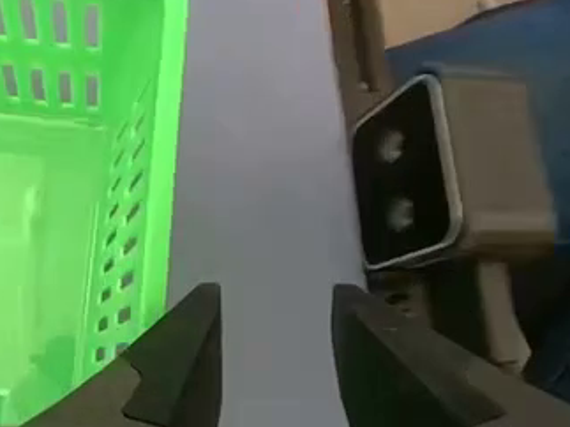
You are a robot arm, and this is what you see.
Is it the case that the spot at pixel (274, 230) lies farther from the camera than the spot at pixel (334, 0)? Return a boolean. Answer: false
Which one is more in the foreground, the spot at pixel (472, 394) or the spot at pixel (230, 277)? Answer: the spot at pixel (472, 394)
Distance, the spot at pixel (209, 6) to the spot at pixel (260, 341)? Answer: 11.3 cm
